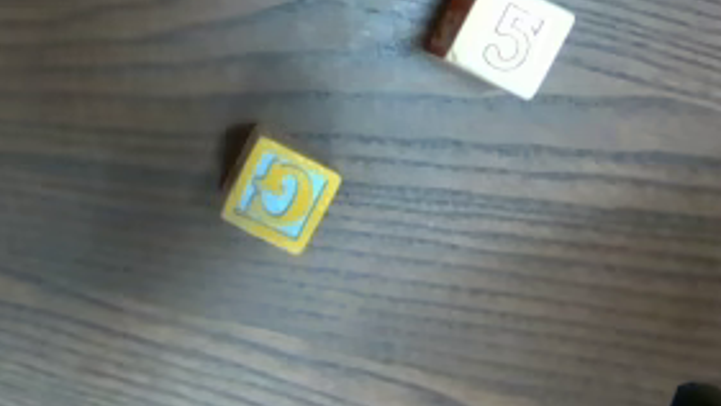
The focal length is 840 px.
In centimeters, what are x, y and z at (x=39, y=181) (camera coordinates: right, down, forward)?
(-11.4, -0.7, 28.3)

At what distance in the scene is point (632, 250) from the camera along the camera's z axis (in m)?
0.321

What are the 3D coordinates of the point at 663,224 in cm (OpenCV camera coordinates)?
(10.5, 0.7, 32.0)

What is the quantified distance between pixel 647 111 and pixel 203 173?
0.510 ft

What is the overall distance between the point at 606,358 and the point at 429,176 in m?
0.096

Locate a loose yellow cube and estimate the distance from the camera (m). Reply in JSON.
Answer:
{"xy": [278, 191], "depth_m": 0.265}

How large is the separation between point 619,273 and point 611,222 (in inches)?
0.77

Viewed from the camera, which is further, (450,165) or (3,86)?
(450,165)

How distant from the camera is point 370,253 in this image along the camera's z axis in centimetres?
30.7

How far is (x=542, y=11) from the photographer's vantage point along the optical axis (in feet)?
0.866

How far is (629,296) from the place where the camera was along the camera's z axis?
1.068ft

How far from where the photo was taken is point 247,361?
0.311 m

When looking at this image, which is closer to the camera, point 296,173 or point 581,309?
point 296,173

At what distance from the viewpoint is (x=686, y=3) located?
0.987 feet

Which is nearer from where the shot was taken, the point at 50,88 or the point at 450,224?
the point at 50,88

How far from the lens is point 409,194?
30.4cm

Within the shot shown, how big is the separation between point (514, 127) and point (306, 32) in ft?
0.262

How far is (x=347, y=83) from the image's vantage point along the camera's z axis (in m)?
0.291
